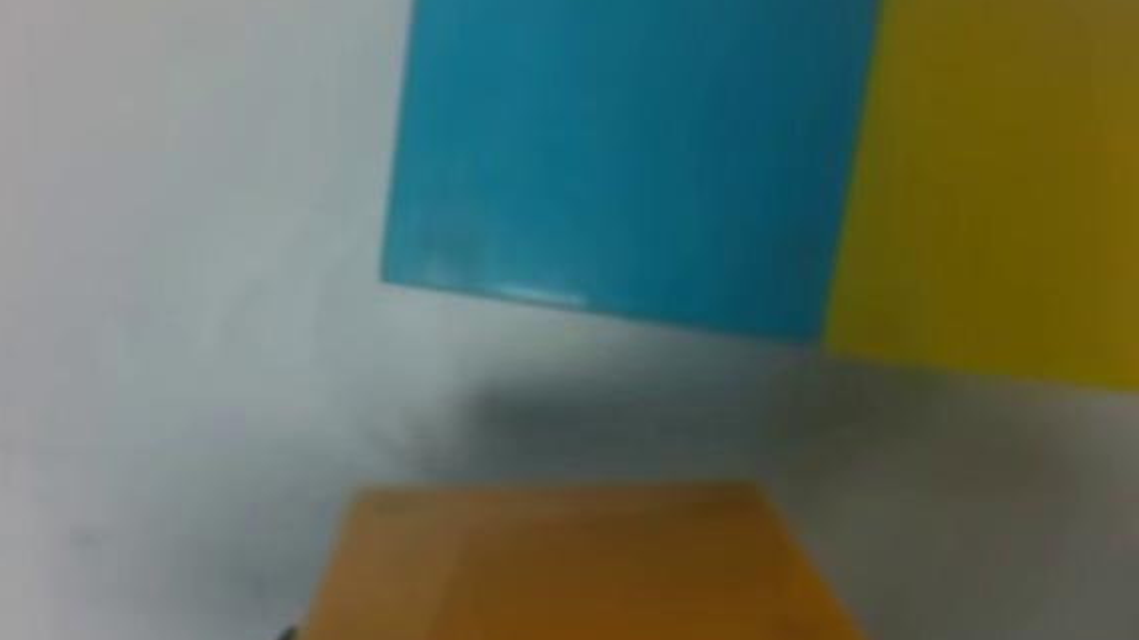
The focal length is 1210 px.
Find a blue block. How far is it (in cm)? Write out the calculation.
Position in the image: (635, 86)
Endpoints: (410, 67), (856, 120)
Size in the image = √((856 − 410)² + (120 − 67)²) = 449 px
Real size ≈ 4.1 cm
Depth = focal length × real size / size in the image = 1210 × 4.1 / 449 = 11.0 cm
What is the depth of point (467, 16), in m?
0.112
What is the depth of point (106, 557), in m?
0.164
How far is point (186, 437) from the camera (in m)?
0.161
